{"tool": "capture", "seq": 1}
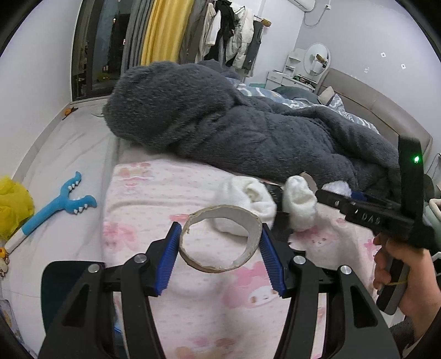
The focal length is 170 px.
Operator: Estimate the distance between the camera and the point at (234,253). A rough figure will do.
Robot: about 16 centimetres
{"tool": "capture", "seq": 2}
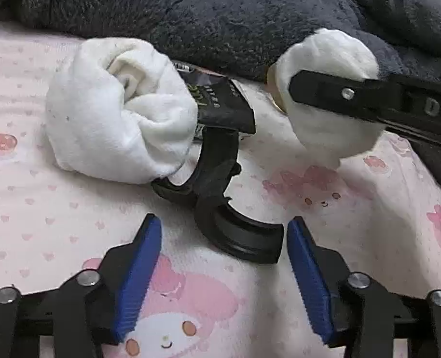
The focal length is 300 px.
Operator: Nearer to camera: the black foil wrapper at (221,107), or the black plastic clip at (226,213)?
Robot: the black plastic clip
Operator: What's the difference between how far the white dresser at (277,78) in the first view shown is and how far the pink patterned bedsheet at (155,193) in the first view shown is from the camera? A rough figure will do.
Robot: about 177 centimetres
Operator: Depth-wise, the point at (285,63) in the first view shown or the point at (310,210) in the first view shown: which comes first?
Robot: the point at (310,210) in the first view shown
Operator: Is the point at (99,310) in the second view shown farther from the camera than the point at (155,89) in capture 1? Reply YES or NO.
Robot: NO
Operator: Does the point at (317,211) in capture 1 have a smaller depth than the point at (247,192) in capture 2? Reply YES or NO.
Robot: NO
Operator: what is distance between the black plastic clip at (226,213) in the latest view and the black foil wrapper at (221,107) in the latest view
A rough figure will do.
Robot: about 7 centimetres
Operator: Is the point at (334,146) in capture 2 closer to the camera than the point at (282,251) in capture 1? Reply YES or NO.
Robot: NO
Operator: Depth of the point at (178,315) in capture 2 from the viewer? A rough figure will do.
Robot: about 11 centimetres
